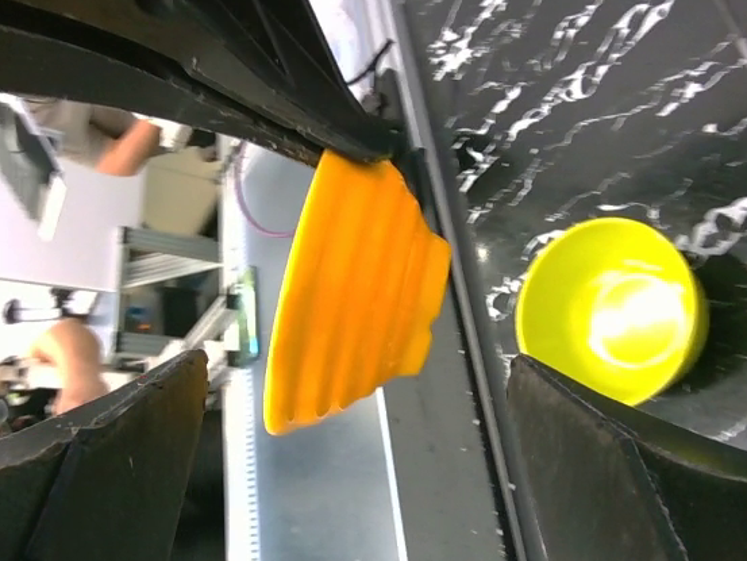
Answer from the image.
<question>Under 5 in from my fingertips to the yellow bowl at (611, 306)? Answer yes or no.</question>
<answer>no</answer>
